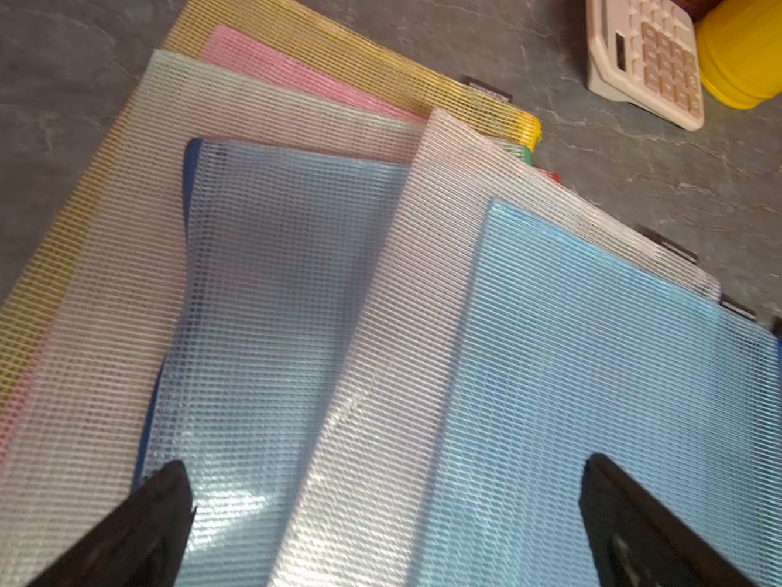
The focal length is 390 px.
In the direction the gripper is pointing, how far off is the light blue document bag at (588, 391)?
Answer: about 11.6 centimetres
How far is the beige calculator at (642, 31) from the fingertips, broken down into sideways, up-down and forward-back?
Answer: 20.9 centimetres right / 9.4 centimetres up / 29.9 centimetres forward
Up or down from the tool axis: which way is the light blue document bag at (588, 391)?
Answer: down
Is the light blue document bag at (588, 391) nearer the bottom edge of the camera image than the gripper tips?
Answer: no
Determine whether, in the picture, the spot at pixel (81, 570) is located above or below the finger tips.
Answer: below
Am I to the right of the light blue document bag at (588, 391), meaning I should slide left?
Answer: no
